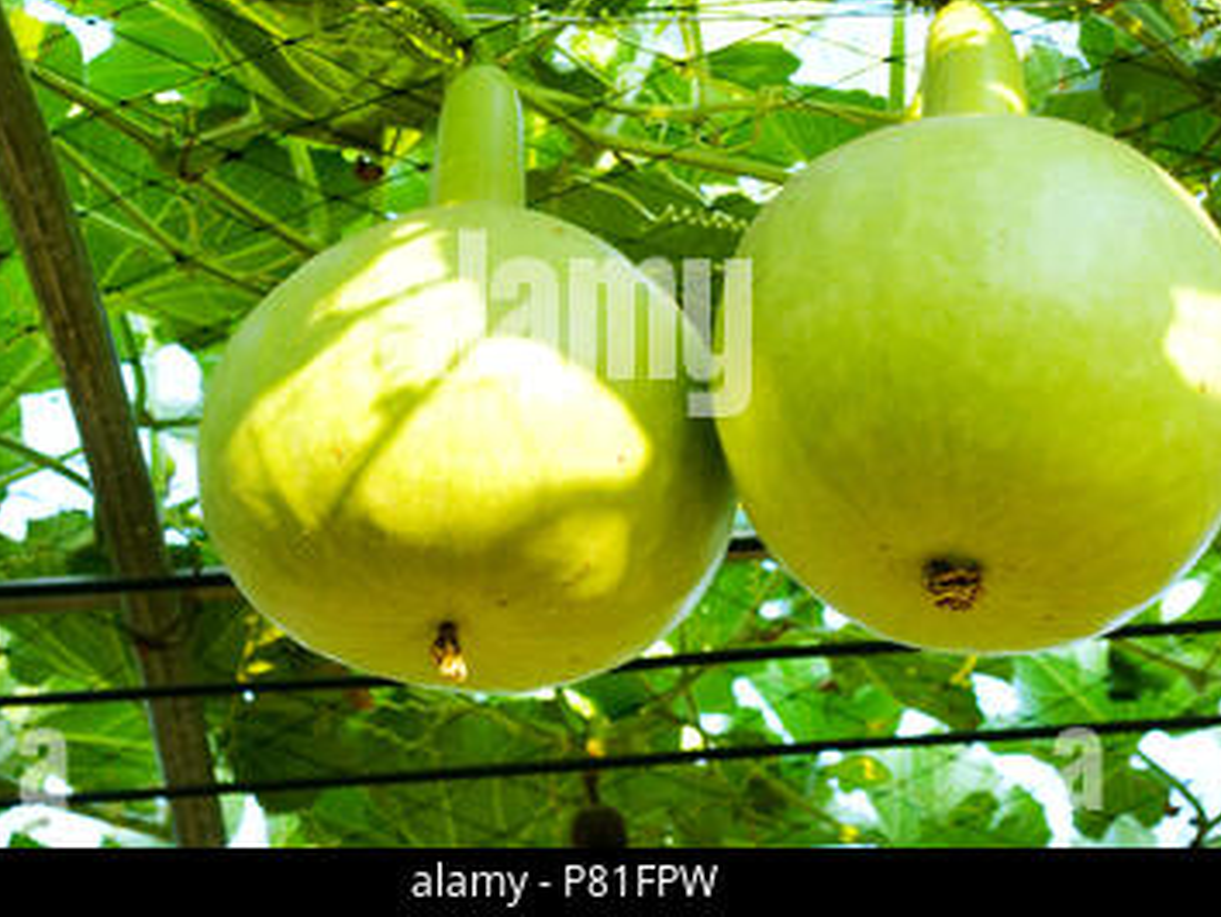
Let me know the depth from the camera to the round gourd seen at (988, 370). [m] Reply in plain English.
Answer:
The camera is separated from the round gourd seen at (988, 370) by 1.23 m.
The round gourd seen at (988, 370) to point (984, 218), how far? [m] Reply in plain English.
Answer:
As the crow flies, the round gourd seen at (988, 370) to point (984, 218) is 0.07 m.
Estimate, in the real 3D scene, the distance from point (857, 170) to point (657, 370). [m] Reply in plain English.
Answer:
The actual distance between point (857, 170) and point (657, 370) is close to 0.13 m.
